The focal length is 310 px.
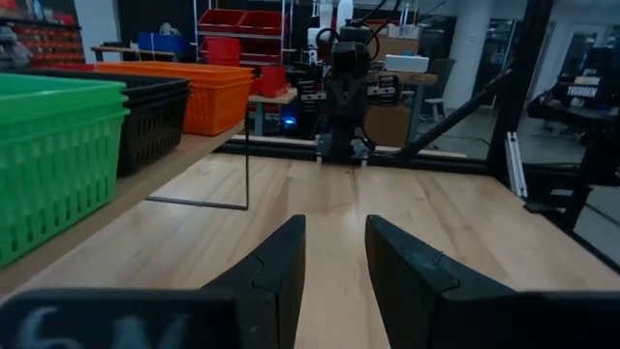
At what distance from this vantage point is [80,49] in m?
4.276

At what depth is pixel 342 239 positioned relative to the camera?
1.503ft

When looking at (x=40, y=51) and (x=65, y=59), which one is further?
(x=65, y=59)

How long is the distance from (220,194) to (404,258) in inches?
21.25

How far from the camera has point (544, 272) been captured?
412mm

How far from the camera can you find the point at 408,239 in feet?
0.276

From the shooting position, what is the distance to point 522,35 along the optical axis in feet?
2.176

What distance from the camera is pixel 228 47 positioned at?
92.79 inches

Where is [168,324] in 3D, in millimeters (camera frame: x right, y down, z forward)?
(-16, 16, 34)

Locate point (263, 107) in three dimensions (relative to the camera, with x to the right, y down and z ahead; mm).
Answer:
(-416, -617, 2712)

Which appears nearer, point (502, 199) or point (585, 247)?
point (585, 247)

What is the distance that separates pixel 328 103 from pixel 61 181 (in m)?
0.479

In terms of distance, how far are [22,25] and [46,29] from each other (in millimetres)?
263

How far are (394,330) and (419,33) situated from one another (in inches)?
117.73

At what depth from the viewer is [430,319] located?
63 mm

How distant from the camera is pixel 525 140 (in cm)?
390.2

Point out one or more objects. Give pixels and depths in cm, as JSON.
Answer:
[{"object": "green baskets", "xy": [49, 145], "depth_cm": 14.8}]

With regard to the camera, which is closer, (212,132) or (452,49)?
(212,132)
